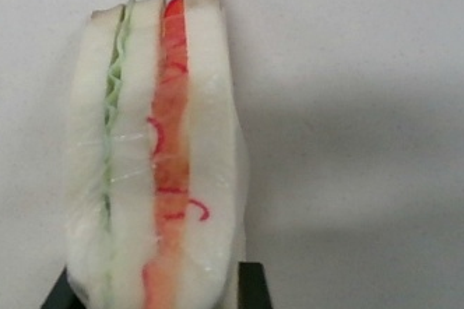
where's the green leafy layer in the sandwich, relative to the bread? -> It's between two slices of white bread.
how far away is the upright sandwich @ (x=155, y=193) from the camera in this shot -> approx. 13.6 cm
In the wrist camera image, does the gripper need to move up or down to point straight at the upright sandwich @ (x=155, y=193)? -> up
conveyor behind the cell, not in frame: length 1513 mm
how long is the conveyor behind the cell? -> The conveyor is 1513 mm long.
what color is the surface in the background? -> light grey
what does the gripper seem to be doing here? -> picking up or placing a sandwich
